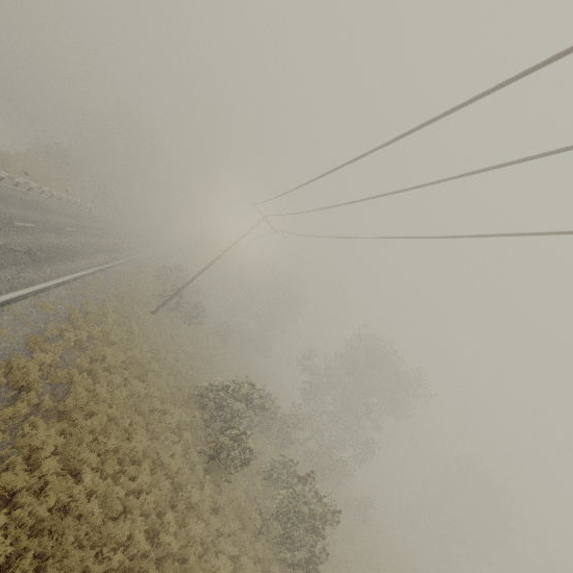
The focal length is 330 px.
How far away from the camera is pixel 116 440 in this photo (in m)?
10.5

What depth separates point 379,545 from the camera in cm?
2873

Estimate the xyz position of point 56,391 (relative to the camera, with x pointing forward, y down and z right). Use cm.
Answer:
(997, 325, -714)

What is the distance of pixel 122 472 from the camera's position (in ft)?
32.5

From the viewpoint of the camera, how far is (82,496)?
755cm

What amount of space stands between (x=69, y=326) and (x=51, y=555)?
28.1ft

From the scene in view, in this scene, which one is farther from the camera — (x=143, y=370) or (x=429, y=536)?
(x=429, y=536)

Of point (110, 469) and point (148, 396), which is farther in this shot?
point (148, 396)

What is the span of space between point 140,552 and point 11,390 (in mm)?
5316

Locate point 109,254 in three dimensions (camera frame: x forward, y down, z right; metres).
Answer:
(29.01, -2.80, -15.80)

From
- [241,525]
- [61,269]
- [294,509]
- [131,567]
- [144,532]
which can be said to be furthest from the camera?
[61,269]

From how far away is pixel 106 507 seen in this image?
25.8 ft

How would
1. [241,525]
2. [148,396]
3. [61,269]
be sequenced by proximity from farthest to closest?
1. [61,269]
2. [148,396]
3. [241,525]

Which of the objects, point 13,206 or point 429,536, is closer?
point 13,206

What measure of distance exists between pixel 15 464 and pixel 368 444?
94.2ft

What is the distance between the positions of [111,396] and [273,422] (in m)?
14.1

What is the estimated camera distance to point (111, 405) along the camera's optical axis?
38.4 feet
